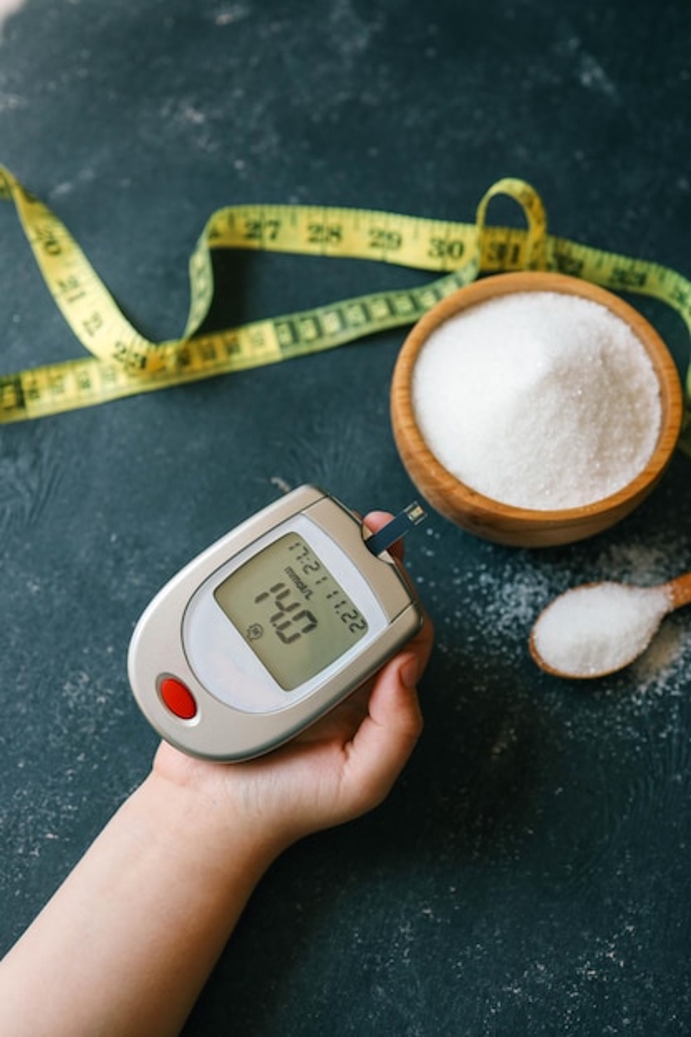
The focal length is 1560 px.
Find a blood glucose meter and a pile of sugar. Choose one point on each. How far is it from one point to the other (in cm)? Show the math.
Blood glucose meter: pixel (272, 628), depth ≈ 51.6 cm
Pile of sugar: pixel (539, 401), depth ≈ 54.9 cm
Gap across the image ≈ 12.0 cm
Depth gap = 54.9 - 51.6 = 3.3 cm
Straight-line distance = √(gap across the image² + depth gap²) = √(12.0² + 3.3²) = 12.4 cm
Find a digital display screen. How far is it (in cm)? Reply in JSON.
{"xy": [290, 610], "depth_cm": 51.8}
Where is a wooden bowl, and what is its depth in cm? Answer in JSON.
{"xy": [494, 511], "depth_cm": 54.1}
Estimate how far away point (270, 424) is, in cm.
61.5
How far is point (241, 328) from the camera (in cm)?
63.1
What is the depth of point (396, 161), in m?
0.662
